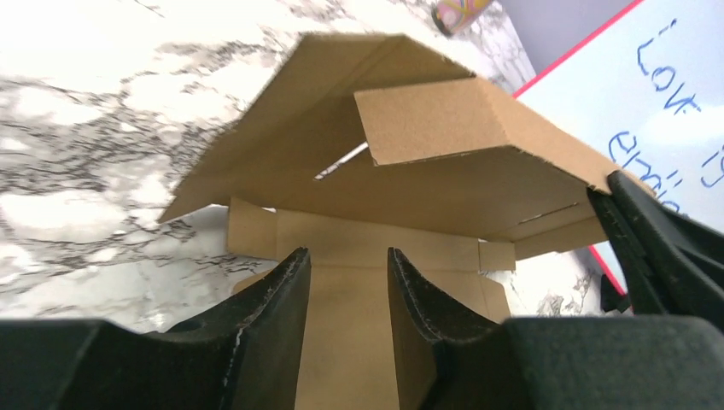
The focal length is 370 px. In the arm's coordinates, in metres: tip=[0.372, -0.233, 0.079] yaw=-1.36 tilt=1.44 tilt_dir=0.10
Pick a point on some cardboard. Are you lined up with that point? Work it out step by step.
Cardboard: pixel (464, 172)
Where the gripper would land, going straight down: (273, 293)
Offset right in the picture ≈ 0.050 m
Offset up in the picture ≈ 0.050 m
Picture right, in the arm's axes = (cos(yaw), sin(yaw)) = (cos(-1.36), sin(-1.36)) = (0.209, -0.978)
Picture up, in the arm's axes = (-sin(yaw), cos(yaw)) = (0.978, 0.209)
Move = offset right × picture right + offset up × picture up = 0.050 × (0.209, -0.978) + 0.050 × (0.978, 0.209) = (0.059, -0.038) m
Goal = tip + move = (0.372, -0.233) + (0.059, -0.038) = (0.431, -0.271) m
Length of the move = √(0.059² + (-0.038)²) = 0.070 m
Lined up (within 0.02 m)? 0.070 ≥ 0.02, so no
